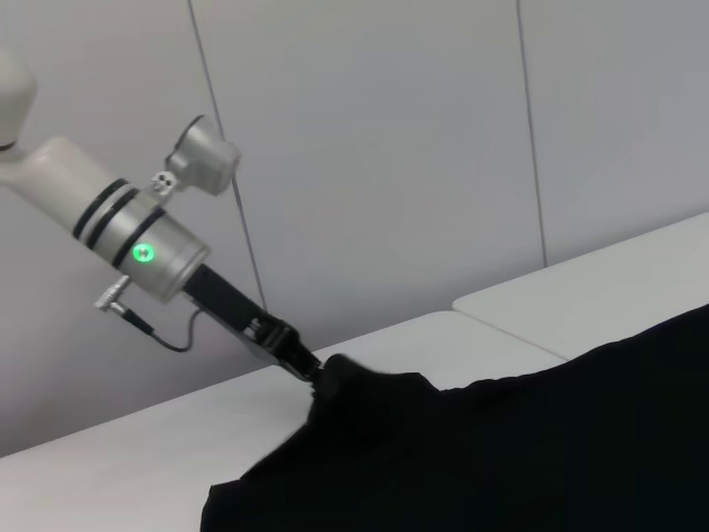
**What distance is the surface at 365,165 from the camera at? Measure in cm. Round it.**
around 83 centimetres

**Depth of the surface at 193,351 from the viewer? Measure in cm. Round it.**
around 81 centimetres

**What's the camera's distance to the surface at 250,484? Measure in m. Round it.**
around 0.51 metres

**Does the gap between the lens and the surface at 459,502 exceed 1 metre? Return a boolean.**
false

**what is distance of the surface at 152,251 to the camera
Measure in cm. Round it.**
around 49 centimetres

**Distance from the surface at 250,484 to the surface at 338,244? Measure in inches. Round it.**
around 15 inches

